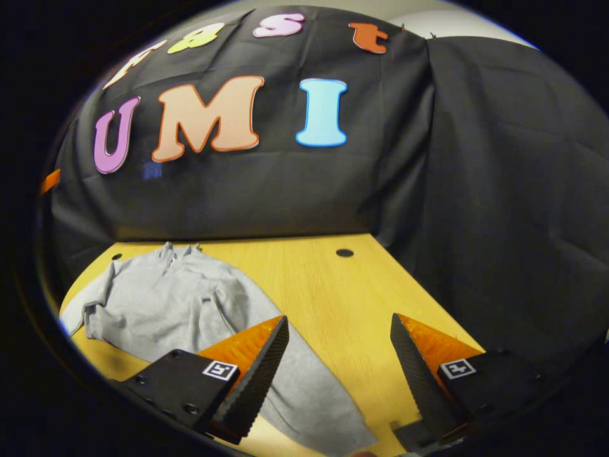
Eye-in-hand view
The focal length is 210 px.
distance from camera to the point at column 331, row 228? about 73.1 centimetres
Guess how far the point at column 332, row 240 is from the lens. about 69.4 centimetres
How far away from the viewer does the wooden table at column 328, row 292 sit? about 42.3 centimetres
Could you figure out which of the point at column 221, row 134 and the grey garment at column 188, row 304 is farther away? the point at column 221, row 134
